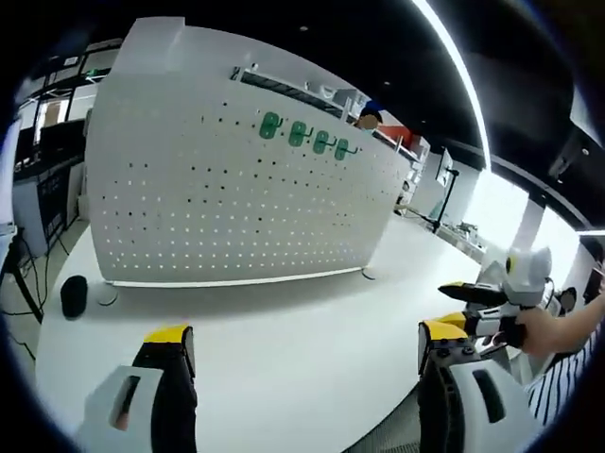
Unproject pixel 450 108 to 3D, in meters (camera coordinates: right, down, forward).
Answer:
(2.534, -2.174, 2.249)

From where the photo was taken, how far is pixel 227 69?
5.879ft

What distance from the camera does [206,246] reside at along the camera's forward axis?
1.066 ft

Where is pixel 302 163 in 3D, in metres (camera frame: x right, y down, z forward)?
(-0.004, -0.124, 0.341)

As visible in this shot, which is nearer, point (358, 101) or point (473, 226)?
point (358, 101)

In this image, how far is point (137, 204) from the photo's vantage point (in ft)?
0.741

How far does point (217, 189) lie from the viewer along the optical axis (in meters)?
0.289

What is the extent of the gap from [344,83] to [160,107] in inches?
139.90

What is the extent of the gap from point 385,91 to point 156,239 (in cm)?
382.9

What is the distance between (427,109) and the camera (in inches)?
105.34

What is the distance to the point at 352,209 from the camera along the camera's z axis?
0.462 meters

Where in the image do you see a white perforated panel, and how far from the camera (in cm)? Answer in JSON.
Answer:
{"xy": [217, 189], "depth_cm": 28.9}

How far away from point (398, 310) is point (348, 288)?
155 millimetres

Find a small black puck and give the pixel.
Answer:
(74, 295)

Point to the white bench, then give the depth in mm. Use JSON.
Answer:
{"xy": [284, 321], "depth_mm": 349}

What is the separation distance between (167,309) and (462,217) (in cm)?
546.3

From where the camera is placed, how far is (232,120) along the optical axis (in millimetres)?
246

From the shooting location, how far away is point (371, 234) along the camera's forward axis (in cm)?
55.6

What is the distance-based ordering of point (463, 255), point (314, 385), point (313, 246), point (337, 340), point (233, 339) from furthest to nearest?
point (463, 255) > point (313, 246) > point (337, 340) > point (233, 339) > point (314, 385)

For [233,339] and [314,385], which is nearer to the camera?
[314,385]
